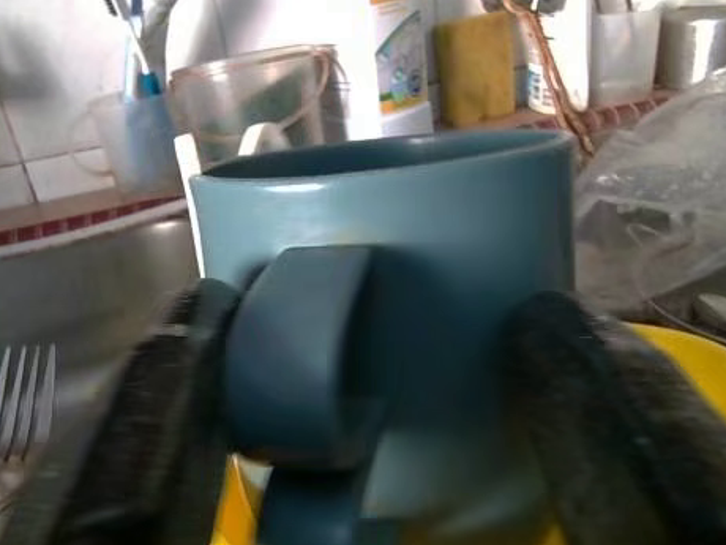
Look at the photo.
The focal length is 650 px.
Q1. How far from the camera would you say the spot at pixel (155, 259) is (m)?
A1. 0.498 m

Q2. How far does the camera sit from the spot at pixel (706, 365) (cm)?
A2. 16.4 cm

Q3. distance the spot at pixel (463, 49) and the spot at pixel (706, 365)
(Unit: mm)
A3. 449 mm

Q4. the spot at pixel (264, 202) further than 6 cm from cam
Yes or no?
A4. yes

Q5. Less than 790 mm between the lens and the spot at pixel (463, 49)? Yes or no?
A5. yes

